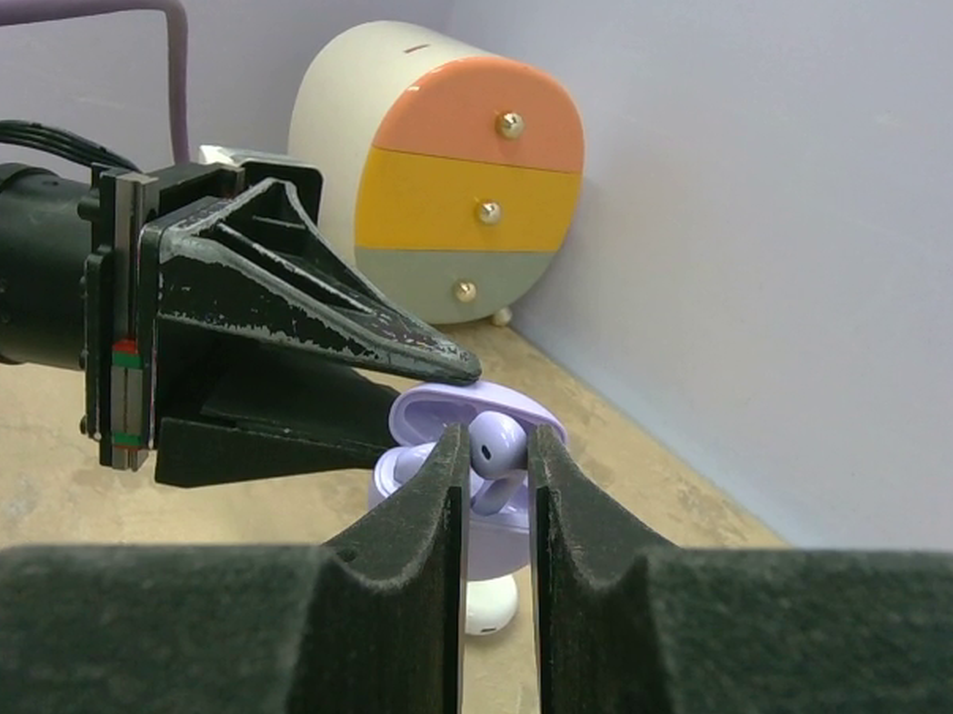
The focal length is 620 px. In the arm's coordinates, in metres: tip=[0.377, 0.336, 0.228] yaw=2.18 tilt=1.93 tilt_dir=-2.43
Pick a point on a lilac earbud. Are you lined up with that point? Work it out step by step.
Lilac earbud: pixel (497, 433)
Spot straight below the gripper: (500, 437)
Gap right in the picture ≈ -0.002 m
Gap up in the picture ≈ -0.003 m
Picture right, in the arm's axes = (cos(yaw), sin(yaw)) = (cos(2.18), sin(2.18)) = (-0.572, 0.820)
Picture up, in the arm's axes = (-sin(yaw), cos(yaw)) = (-0.820, -0.572)
Move = gap right × picture right + gap up × picture up = -0.002 × (-0.572, 0.820) + (-0.003) × (-0.820, -0.572) = (0.004, 0.000) m
Target = tip + move = (0.377, 0.336) + (0.004, 0.000) = (0.381, 0.336) m
Distance to move = √(0.004² + 0.000²) = 0.004 m
Lined up (within 0.02 m)? 0.004 < 0.02, so yes
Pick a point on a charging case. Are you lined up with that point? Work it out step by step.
Charging case: pixel (425, 409)
Spot straight below the gripper: (500, 437)
Gap right in the picture ≈ -0.019 m
Gap up in the picture ≈ 0.015 m
Picture right, in the arm's axes = (cos(yaw), sin(yaw)) = (cos(2.18), sin(2.18)) = (-0.572, 0.820)
Picture up, in the arm's axes = (-sin(yaw), cos(yaw)) = (-0.820, -0.572)
Move = gap right × picture right + gap up × picture up = -0.019 × (-0.572, 0.820) + 0.015 × (-0.820, -0.572) = (-0.001, -0.024) m
Target = tip + move = (0.377, 0.336) + (-0.001, -0.024) = (0.376, 0.312) m
Distance to move = √((-0.001)² + (-0.024)²) = 0.024 m
Lined up (within 0.02 m)? 0.024 ≥ 0.02, so no
